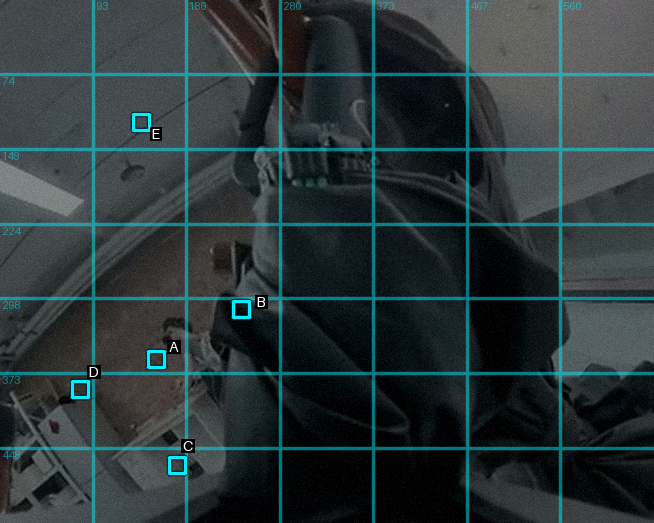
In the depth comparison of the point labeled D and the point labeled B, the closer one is the point labeled B.
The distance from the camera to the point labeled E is 2.05m.
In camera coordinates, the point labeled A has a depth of 2.69m.
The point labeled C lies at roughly 2.30m from the camera.
